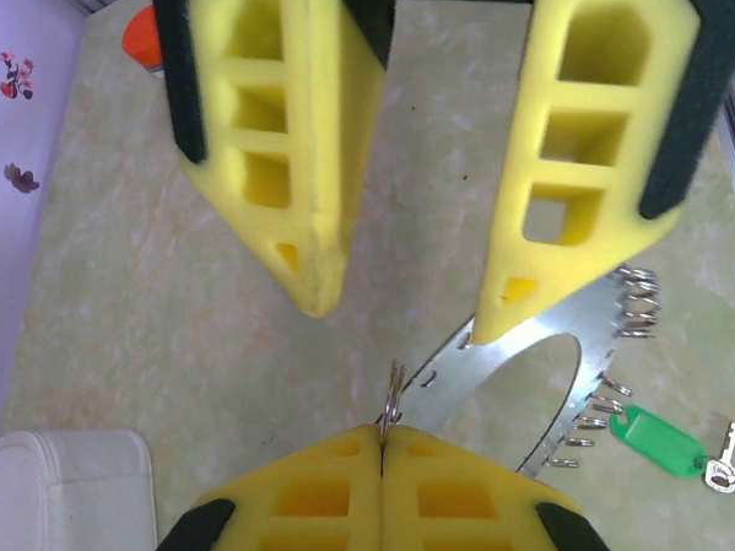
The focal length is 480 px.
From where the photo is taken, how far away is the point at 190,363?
0.434m

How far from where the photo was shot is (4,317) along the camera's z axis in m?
0.581

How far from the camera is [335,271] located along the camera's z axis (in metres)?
0.096

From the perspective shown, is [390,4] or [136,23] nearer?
[390,4]

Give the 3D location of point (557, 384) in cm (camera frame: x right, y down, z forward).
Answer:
(11.7, 6.7, 29.4)

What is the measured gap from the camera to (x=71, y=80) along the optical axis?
0.690 metres

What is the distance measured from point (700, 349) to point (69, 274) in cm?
60.6

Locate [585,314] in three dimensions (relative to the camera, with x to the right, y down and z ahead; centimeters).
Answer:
(6.8, 1.2, 14.9)

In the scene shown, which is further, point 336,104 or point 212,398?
point 212,398

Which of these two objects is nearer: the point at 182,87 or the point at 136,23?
the point at 182,87

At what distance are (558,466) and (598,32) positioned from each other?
10.66 inches

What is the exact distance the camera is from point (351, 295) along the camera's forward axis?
0.378m

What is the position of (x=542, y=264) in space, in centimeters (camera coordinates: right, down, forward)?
(2.8, -0.2, 7.6)

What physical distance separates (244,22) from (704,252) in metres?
0.297

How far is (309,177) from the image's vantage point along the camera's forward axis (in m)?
0.079

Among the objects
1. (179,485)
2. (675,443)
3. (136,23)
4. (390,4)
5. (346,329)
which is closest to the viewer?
(390,4)

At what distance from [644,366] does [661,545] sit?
93 millimetres

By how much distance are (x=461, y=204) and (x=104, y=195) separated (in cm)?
43.6

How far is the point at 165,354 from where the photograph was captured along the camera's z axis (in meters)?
0.452

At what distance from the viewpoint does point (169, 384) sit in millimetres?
438

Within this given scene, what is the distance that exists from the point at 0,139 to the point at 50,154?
5.9 cm

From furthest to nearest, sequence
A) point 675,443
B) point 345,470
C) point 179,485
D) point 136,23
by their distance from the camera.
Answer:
point 136,23
point 179,485
point 675,443
point 345,470

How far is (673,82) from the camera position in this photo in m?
0.061
